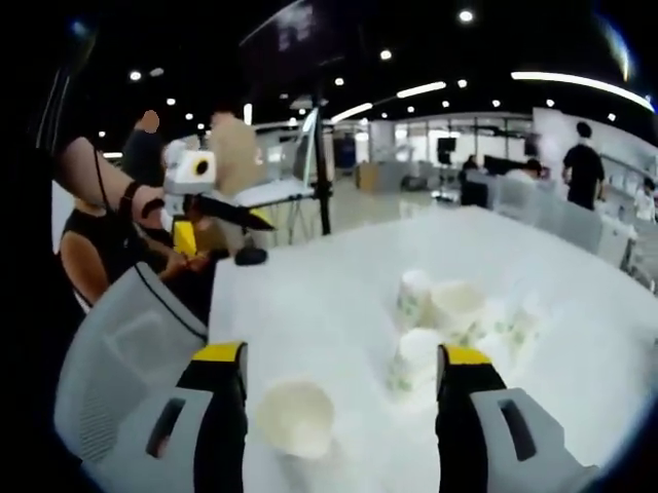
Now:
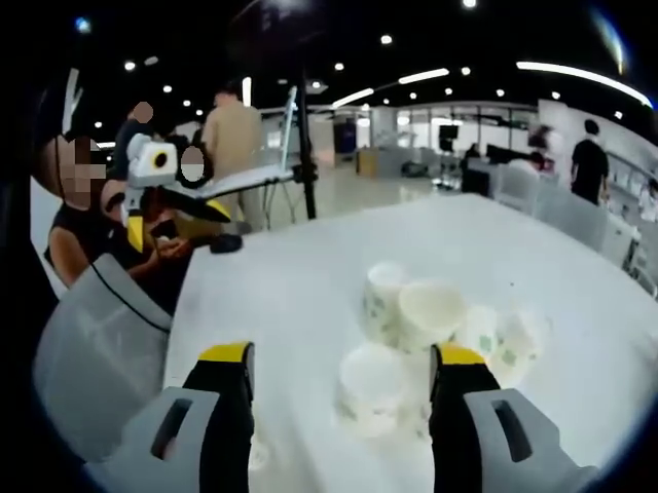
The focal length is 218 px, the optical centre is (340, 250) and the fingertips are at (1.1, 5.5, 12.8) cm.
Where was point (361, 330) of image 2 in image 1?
[395, 326]
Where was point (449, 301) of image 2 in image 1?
[474, 295]
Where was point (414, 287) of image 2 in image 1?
[443, 286]
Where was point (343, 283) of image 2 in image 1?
[374, 288]
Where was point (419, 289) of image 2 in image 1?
[448, 287]
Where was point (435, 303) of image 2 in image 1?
[463, 298]
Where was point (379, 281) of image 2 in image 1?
[415, 283]
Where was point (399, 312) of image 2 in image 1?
[432, 306]
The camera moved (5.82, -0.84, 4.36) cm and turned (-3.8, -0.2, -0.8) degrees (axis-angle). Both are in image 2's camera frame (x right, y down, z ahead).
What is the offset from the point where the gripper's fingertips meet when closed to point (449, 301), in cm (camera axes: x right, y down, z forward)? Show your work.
Same point in image 1: (474, 295)
Lens distortion: too large to triangulate
Estimated depth ≈ 20.3 cm
Right of the camera ≈ 11.4 cm
Down from the camera ≈ 5.3 cm
Offset = (right, down, depth) − fingertips = (11.4, 5.3, 20.3) − (1.1, 5.5, 12.8) = (10.3, -0.2, 7.5) cm
Between the fingers? no
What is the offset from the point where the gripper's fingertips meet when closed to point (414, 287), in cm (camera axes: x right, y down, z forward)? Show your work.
Same point in image 1: (443, 286)
Lens distortion: too large to triangulate
Estimated depth ≈ 22.7 cm
Right of the camera ≈ 8.2 cm
Down from the camera ≈ 4.0 cm
Offset = (right, down, depth) − fingertips = (8.2, 4.0, 22.7) − (1.1, 5.5, 12.8) = (7.1, -1.5, 9.9) cm
Between the fingers? no
